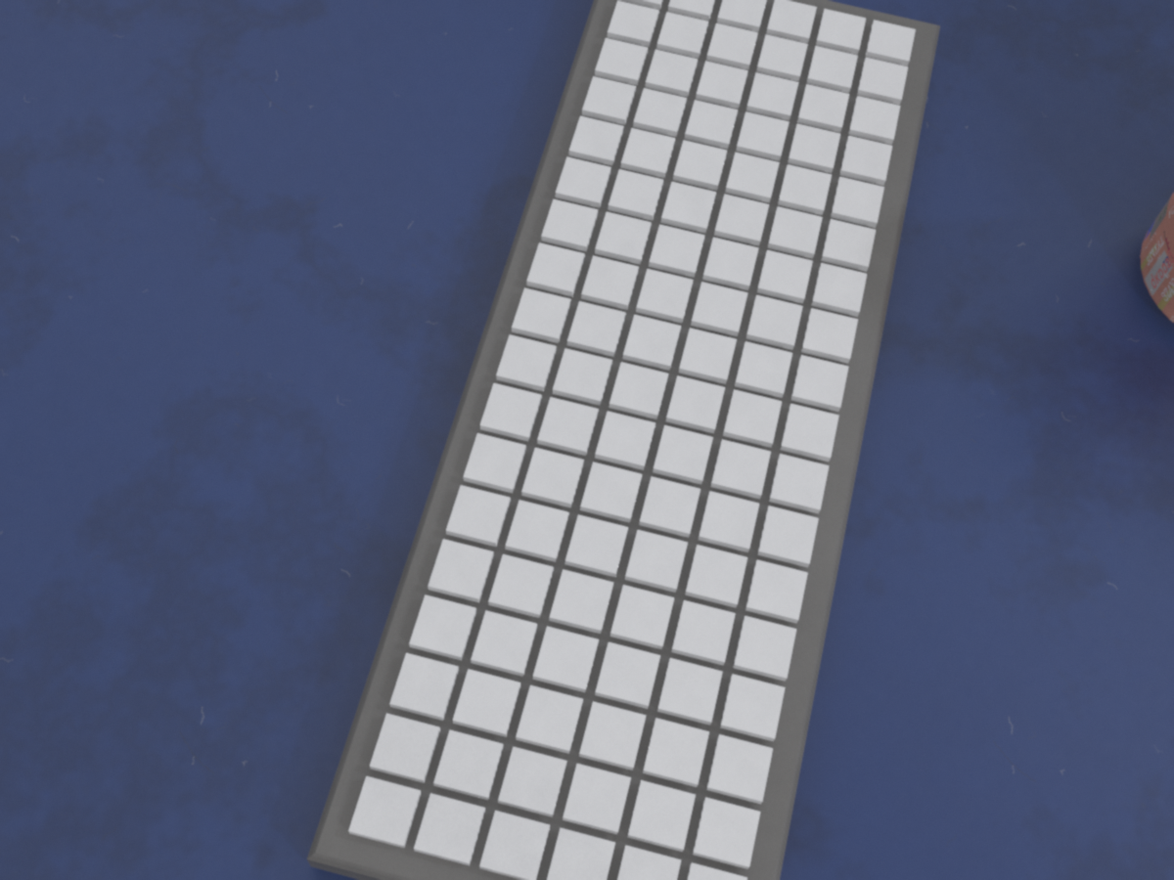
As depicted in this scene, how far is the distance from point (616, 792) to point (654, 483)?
0.099 m

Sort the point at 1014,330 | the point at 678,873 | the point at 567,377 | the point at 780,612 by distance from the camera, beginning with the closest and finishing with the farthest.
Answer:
the point at 678,873 → the point at 780,612 → the point at 567,377 → the point at 1014,330

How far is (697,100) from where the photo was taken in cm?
55.0

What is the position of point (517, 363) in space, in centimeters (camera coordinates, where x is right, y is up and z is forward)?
(-2.3, 2.5, 49.2)

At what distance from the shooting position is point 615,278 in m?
0.509

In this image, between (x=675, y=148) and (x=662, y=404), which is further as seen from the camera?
(x=675, y=148)

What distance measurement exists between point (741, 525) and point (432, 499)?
0.097 m

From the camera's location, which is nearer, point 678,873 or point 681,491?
point 678,873

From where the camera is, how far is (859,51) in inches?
22.24

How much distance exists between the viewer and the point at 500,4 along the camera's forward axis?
23.01 inches

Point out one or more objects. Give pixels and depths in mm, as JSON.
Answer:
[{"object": "keyboard", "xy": [648, 463], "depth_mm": 481}]

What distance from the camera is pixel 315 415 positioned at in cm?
49.9

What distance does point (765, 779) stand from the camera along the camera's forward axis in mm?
434

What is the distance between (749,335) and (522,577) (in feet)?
0.378

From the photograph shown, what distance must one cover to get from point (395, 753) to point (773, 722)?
110 millimetres

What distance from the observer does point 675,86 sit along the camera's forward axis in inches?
21.60

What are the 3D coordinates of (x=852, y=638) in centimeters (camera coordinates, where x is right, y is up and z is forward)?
(8.3, -6.2, 47.3)

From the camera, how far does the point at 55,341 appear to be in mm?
506
